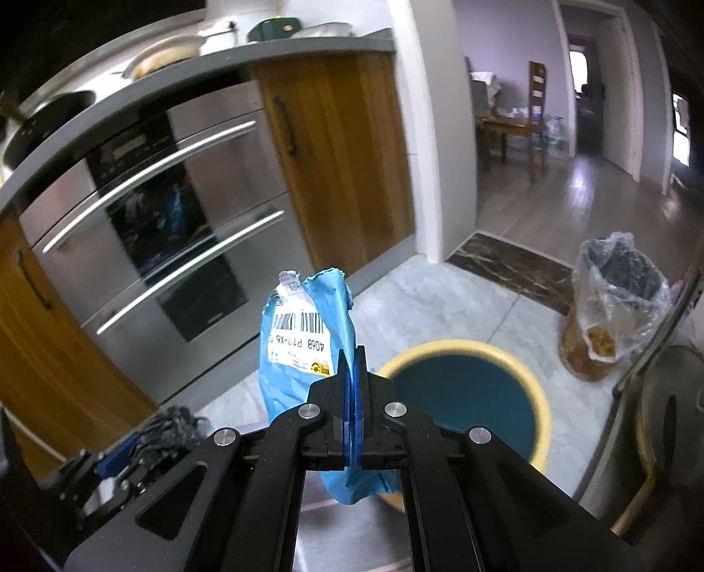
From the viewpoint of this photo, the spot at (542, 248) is 90.9 cm away.
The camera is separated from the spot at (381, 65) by 57.9 cm.
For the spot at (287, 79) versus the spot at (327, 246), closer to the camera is the spot at (287, 79).
